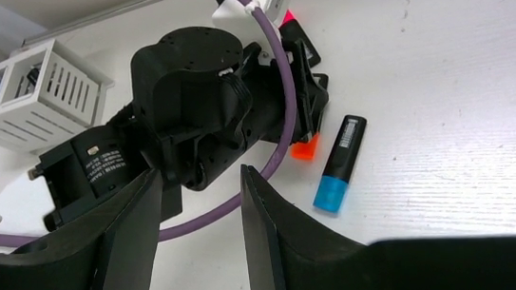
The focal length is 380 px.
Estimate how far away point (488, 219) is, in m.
0.313
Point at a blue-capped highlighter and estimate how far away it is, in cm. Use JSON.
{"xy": [343, 154], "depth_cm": 38.2}
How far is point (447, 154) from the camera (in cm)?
34.9
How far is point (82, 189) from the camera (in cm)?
24.2
